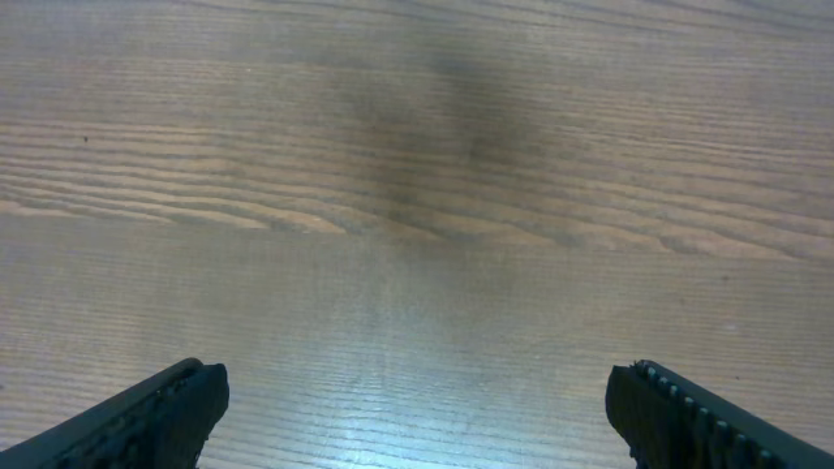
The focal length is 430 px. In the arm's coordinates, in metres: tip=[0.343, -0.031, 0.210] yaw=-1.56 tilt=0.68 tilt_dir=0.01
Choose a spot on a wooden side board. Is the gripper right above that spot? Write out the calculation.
Wooden side board: at (421, 353)
Going straight down, the gripper lands at: (417, 349)
Error right in the picture ≈ 0.003 m
Error up in the picture ≈ -0.004 m
Picture right, in the arm's axes = (cos(yaw), sin(yaw)) = (cos(-1.56), sin(-1.56)) = (0.011, -1.000)
Picture up, in the arm's axes = (-sin(yaw), cos(yaw)) = (1.000, 0.011)
Move = error right × picture right + error up × picture up = 0.003 × (0.011, -1.000) + (-0.004) × (1.000, 0.011) = (-0.004, -0.003) m
Goal = tip + move = (0.343, -0.031) + (-0.004, -0.003) = (0.339, -0.034) m
Length of the move = √((-0.004)² + (-0.003)²) = 0.005 m
Lined up (within 0.02 m)? 0.005 < 0.02, so yes
